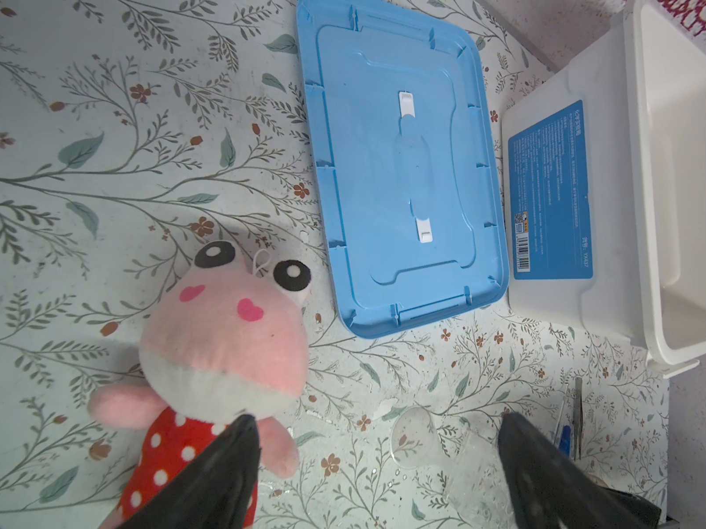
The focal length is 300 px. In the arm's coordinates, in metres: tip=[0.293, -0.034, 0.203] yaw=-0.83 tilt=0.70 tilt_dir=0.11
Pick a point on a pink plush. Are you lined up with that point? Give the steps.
Pink plush: pixel (224, 344)
Going straight down, the gripper lands at: (299, 355)
Gap right in the picture ≈ -0.046 m
Gap up in the picture ≈ 0.012 m
Picture right, in the arm's axes = (cos(yaw), sin(yaw)) = (cos(-0.83), sin(-0.83)) = (0.675, -0.738)
Picture up, in the arm's axes = (-sin(yaw), cos(yaw)) = (0.738, 0.675)
Move = gap right × picture right + gap up × picture up = -0.046 × (0.675, -0.738) + 0.012 × (0.738, 0.675) = (-0.022, 0.042) m
Target = tip + move = (0.293, -0.034) + (-0.022, 0.042) = (0.271, 0.008) m
Distance to move = √((-0.022)² + 0.042²) = 0.047 m
Lined up (within 0.02 m)? 0.047 ≥ 0.02, so no
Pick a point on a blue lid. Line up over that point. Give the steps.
Blue lid: pixel (392, 67)
Going straight down, the gripper lands at: (299, 355)
Gap right in the picture ≈ 0.112 m
Gap up in the picture ≈ 0.280 m
Picture right, in the arm's axes = (cos(yaw), sin(yaw)) = (cos(-0.83), sin(-0.83)) = (0.675, -0.738)
Picture up, in the arm's axes = (-sin(yaw), cos(yaw)) = (0.738, 0.675)
Move = gap right × picture right + gap up × picture up = 0.112 × (0.675, -0.738) + 0.280 × (0.738, 0.675) = (0.282, 0.106) m
Target = tip + move = (0.293, -0.034) + (0.282, 0.106) = (0.575, 0.072) m
Distance to move = √(0.282² + 0.106²) = 0.301 m
Lined up before the move (within 0.02 m)? 0.301 ≥ 0.02, so no
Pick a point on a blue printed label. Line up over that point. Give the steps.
Blue printed label: pixel (548, 171)
Going straight down, the gripper lands at: (299, 355)
Gap right in the picture ≈ 0.288 m
Gap up in the picture ≈ 0.173 m
Picture right, in the arm's axes = (cos(yaw), sin(yaw)) = (cos(-0.83), sin(-0.83)) = (0.675, -0.738)
Picture up, in the arm's axes = (-sin(yaw), cos(yaw)) = (0.738, 0.675)
Move = gap right × picture right + gap up × picture up = 0.288 × (0.675, -0.738) + 0.173 × (0.738, 0.675) = (0.322, -0.096) m
Target = tip + move = (0.293, -0.034) + (0.322, -0.096) = (0.615, -0.130) m
Distance to move = √(0.322² + (-0.096)²) = 0.336 m
Lined up before the move (within 0.02 m)? 0.336 ≥ 0.02, so no
